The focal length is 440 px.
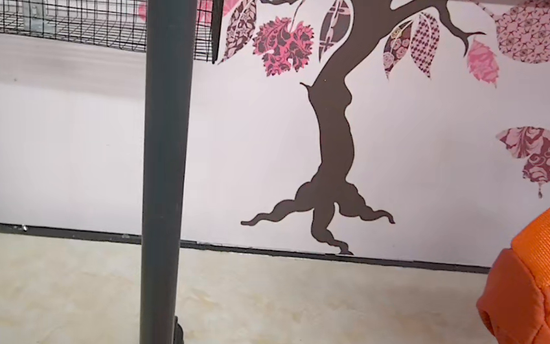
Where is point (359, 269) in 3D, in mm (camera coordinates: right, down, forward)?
(122, 143, 738)

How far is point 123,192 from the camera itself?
2.191 ft

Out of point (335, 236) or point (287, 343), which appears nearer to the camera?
point (287, 343)

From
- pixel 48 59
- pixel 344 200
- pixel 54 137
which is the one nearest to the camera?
pixel 48 59

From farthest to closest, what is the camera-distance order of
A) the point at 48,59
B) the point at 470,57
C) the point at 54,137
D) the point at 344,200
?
1. the point at 344,200
2. the point at 470,57
3. the point at 54,137
4. the point at 48,59

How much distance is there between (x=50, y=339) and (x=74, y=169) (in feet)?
0.812

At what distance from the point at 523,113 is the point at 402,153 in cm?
17.8

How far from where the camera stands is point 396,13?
0.644 m

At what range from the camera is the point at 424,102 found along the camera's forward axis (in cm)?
71.4

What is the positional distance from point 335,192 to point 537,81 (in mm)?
317

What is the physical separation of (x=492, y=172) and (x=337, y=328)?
36.6cm

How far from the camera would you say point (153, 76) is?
0.185 m

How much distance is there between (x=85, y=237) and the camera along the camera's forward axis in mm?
656

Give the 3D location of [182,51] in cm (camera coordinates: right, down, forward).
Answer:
(-4.0, -4.8, 18.1)

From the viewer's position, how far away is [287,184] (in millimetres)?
727

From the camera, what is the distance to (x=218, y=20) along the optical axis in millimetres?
485

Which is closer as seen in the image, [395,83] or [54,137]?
[54,137]

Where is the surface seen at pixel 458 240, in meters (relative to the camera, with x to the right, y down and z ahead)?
(0.297, 0.107, 0.840)

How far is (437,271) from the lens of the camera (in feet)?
2.559

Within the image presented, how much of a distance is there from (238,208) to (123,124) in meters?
0.230

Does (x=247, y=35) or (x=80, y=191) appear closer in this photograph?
(x=247, y=35)

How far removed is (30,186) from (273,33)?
433mm

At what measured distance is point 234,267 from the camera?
26.49 inches
